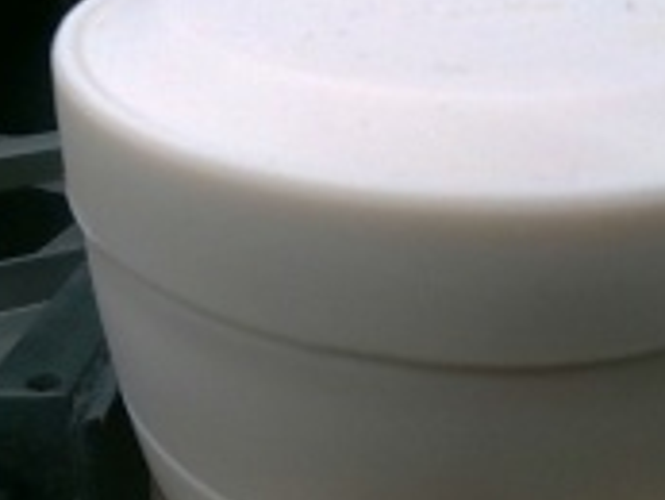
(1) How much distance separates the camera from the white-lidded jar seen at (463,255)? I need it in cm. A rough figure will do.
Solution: 4
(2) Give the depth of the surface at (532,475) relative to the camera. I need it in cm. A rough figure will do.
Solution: 5
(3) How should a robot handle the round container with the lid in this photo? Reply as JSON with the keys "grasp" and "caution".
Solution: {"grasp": "Hold it around the sides, below the lid's rim", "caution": "Grip gently and keep it upright, since the lid could come off and the contents can't be seen"}
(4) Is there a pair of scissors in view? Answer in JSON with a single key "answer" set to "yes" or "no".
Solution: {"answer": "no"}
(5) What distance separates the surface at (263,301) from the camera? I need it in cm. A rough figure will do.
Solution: 5
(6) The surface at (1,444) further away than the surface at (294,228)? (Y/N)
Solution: Y
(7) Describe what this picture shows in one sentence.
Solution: A close-up of a round, whitish container with a lid on it, with dark grey-green parts behind it on the left against a dark background.
